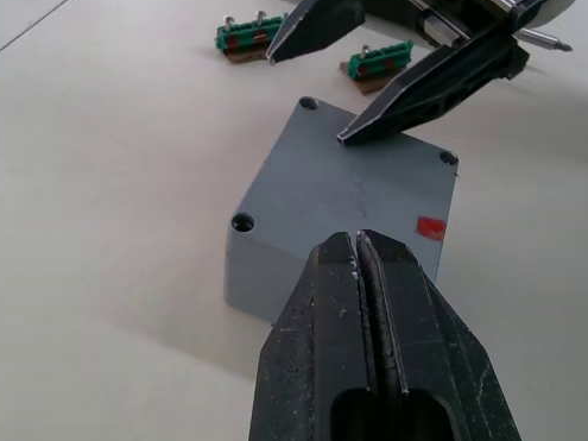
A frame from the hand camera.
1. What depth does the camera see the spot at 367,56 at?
roughly 288 mm
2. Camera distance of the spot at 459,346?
roughly 65 mm
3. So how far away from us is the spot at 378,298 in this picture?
roughly 71 mm
